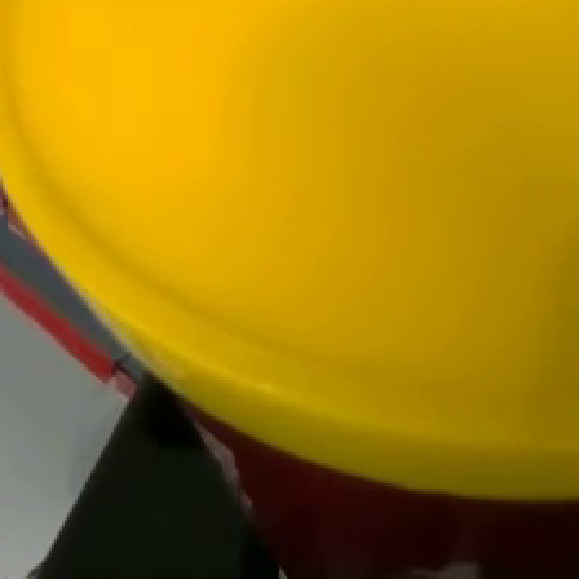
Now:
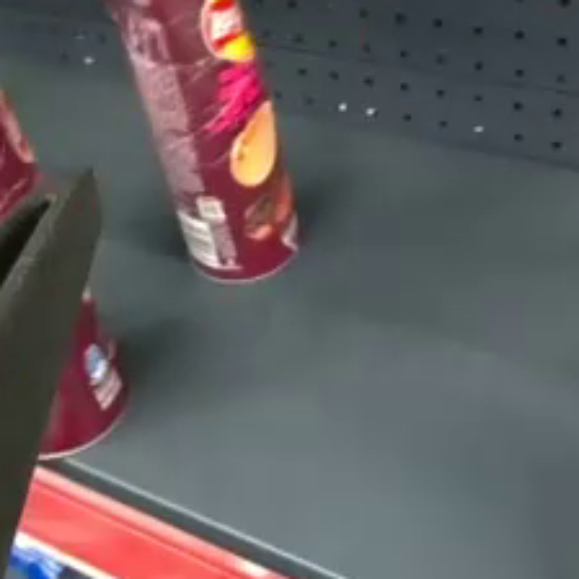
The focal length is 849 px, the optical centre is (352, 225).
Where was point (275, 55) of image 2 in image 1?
out of view
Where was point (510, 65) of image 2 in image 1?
out of view
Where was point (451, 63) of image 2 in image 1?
out of view
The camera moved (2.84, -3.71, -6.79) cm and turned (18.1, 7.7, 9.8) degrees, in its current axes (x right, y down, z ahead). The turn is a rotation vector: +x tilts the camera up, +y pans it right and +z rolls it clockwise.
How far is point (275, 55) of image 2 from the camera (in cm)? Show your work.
Same point in image 1: out of view, so can't triangulate
Depth ≈ 56.7 cm
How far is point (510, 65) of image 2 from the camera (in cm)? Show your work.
Same point in image 1: out of view, so can't triangulate
Depth ≈ 49.3 cm
